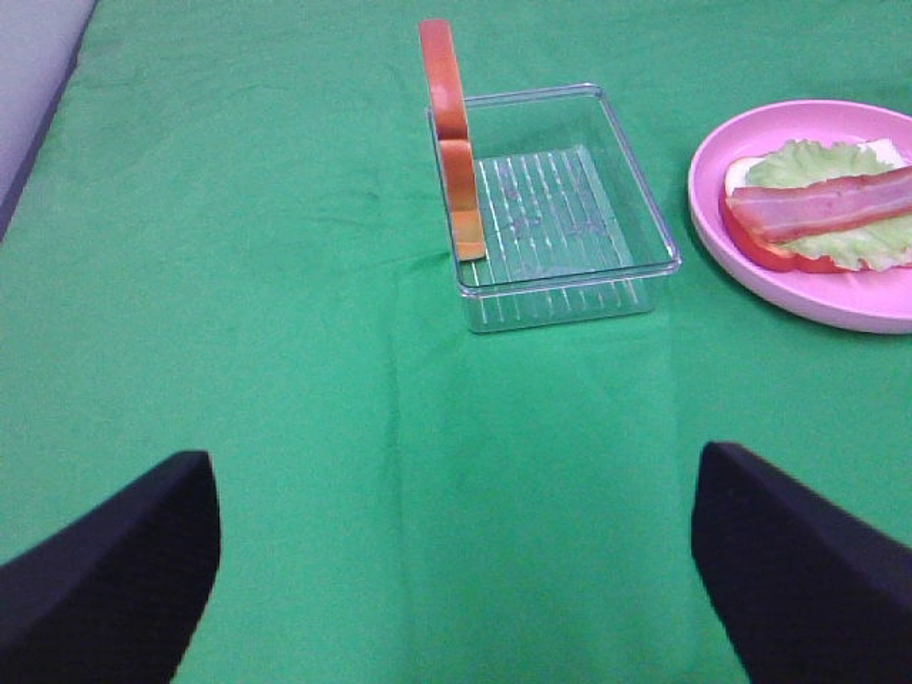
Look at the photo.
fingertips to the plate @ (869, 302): 412mm
